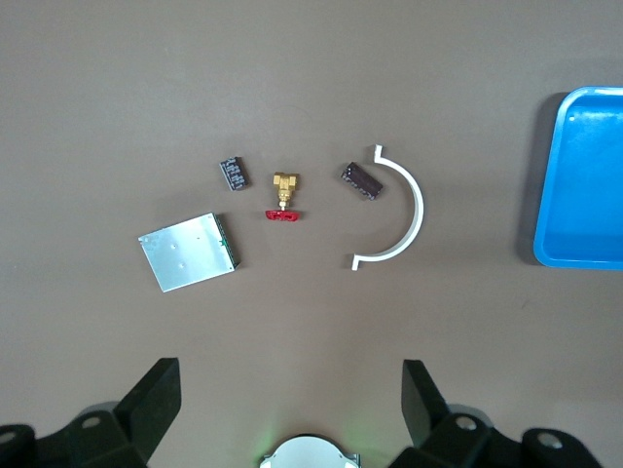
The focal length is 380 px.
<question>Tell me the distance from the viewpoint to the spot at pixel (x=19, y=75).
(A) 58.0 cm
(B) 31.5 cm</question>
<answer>A</answer>
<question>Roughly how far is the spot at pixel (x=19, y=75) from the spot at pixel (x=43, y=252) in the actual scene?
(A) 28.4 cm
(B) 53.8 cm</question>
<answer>A</answer>
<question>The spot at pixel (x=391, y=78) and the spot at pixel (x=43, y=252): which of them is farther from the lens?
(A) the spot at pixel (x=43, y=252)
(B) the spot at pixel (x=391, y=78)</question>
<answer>A</answer>
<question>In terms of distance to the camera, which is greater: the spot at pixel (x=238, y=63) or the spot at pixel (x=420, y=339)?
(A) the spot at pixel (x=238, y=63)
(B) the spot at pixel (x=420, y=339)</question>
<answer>B</answer>
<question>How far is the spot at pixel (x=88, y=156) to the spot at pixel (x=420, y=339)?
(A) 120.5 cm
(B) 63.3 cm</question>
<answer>B</answer>
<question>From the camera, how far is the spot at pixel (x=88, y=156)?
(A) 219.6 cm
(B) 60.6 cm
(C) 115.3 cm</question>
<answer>B</answer>
